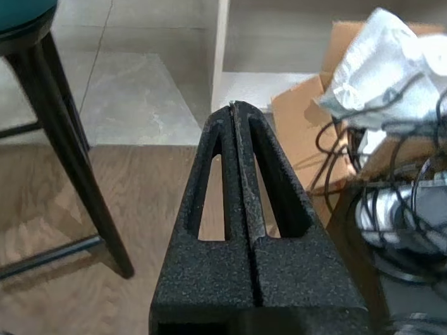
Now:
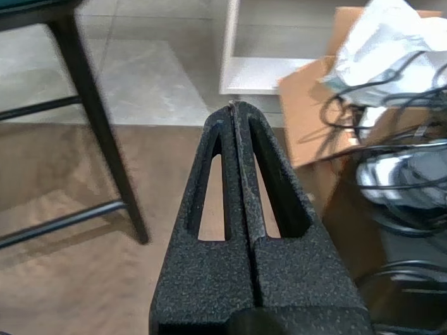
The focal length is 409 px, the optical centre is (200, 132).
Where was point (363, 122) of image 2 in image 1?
[362, 148]
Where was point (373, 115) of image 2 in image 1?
[373, 141]
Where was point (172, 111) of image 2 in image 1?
[162, 129]
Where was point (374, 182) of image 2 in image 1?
[373, 222]
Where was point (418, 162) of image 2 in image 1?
[420, 202]
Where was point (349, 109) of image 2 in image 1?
[346, 132]
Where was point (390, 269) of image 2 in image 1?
[392, 324]
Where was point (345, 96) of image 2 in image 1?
[342, 120]
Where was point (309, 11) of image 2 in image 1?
[306, 22]
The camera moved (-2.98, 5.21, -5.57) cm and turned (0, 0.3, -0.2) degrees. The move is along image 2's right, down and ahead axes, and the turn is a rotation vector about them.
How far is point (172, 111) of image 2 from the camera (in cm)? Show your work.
Same point in image 1: (162, 129)
Lens distortion: small
With the camera's turn undone = (162, 129) rotated by (0, -0.3, 0.2) degrees = (160, 129)
Parallax in y = 129 - 111 = 18 px
Pixels from centre = 129 - 132 = -3 px
Depth = (focal length * move down - pixels from centre * move ahead) / parallax = (409 * 5.21 - (-3) * (-5.57)) / 18 = (2130.89 - 16.71) / 18 = 2114.18 / 18 = 117.5 cm
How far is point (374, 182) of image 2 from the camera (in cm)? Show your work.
Same point in image 1: (373, 222)
Lens distortion: small
With the camera's turn undone = (373, 222) rotated by (0, -0.3, 0.2) degrees = (370, 222)
Parallax in y = 222 - 182 = 40 px
Pixels from centre = 222 - 132 = 90 px
Depth = (focal length * move down - pixels from centre * move ahead) / parallax = (409 * 5.21 - 90 * (-5.57)) / 40 = (2130.89 - (-501.3)) / 40 = 2632.19 / 40 = 65.8 cm
